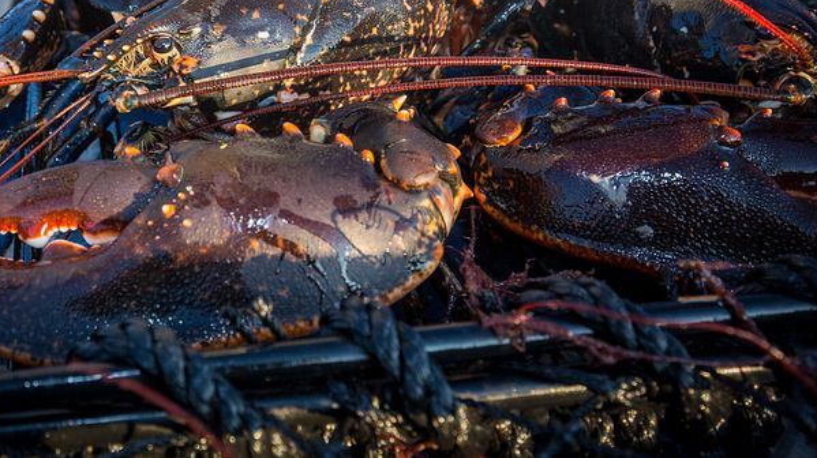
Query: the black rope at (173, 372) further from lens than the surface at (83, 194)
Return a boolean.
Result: false
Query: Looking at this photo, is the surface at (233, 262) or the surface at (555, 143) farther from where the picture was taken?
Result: The surface at (555, 143), by depth.
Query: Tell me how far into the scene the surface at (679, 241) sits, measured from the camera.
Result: I'd say 27.7 cm.
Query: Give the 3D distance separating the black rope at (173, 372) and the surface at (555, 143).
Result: Around 17.5 cm.
